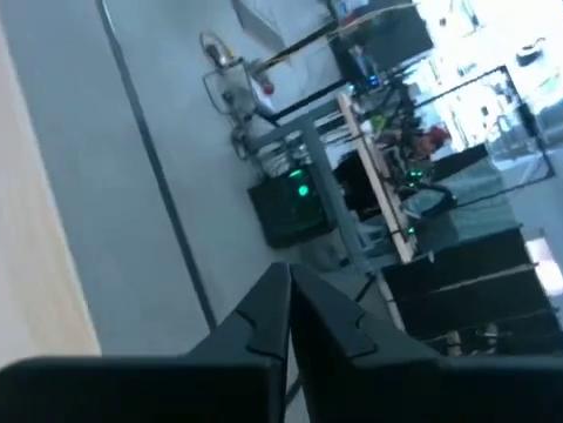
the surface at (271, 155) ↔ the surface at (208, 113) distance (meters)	0.66
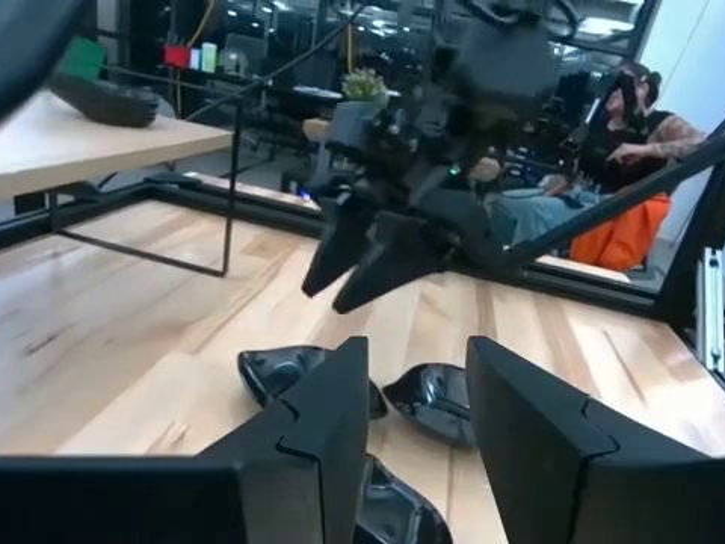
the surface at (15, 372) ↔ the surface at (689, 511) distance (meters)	0.39
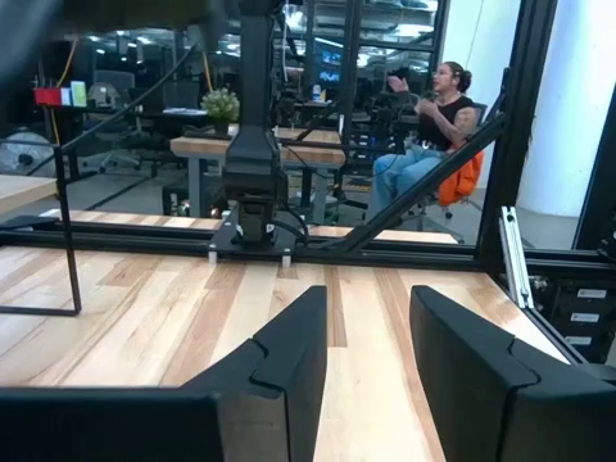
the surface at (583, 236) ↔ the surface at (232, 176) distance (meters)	2.62
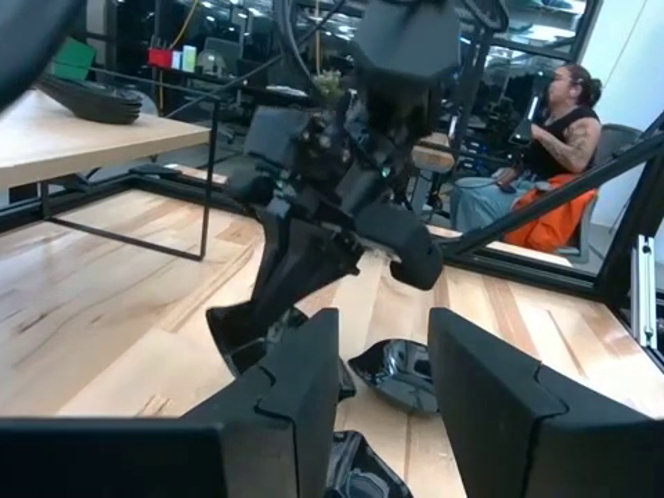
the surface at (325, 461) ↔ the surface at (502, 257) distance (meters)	0.65
